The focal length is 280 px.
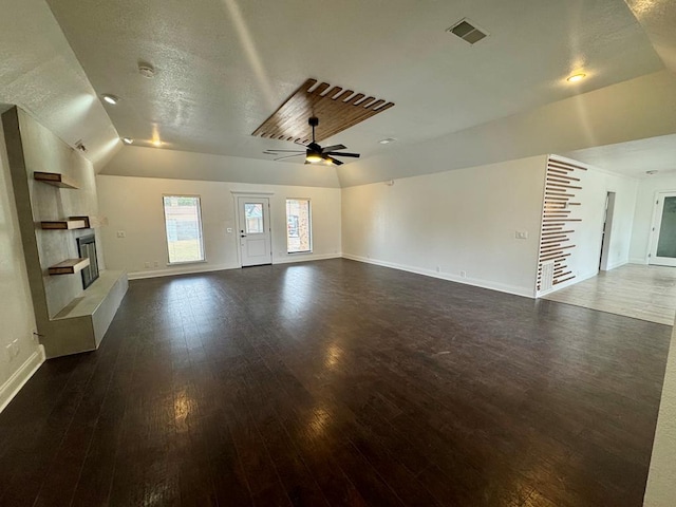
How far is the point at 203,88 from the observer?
3.21m

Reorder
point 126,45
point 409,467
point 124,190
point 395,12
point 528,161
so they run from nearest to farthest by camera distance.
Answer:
point 409,467, point 395,12, point 126,45, point 528,161, point 124,190

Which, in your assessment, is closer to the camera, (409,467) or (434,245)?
(409,467)

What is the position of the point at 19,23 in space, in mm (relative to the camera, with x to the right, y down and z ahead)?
(-2209, -1593, 1931)

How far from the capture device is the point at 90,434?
1.90m

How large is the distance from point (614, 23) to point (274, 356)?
4.10m

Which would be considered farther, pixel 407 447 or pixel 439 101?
pixel 439 101

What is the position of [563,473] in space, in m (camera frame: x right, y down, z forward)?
(1.30, 1.27, 1.61)

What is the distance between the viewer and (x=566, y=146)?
14.0ft

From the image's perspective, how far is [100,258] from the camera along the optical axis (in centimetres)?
567

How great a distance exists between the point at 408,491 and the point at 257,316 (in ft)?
10.1

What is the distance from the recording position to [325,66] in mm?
2760

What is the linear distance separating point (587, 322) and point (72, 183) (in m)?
6.93

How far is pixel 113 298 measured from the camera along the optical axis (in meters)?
4.24

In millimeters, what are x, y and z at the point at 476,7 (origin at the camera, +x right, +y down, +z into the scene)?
(1004, -1775, 2012)

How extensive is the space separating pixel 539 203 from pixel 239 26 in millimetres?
5035

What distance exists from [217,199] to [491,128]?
6375mm

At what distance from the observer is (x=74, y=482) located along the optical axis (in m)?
1.56

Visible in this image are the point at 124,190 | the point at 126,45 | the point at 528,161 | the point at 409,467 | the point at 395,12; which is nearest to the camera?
the point at 409,467

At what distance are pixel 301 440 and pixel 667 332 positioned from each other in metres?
4.61

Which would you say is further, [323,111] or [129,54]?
[323,111]

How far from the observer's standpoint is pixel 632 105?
3.24 m

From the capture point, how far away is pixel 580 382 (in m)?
2.47
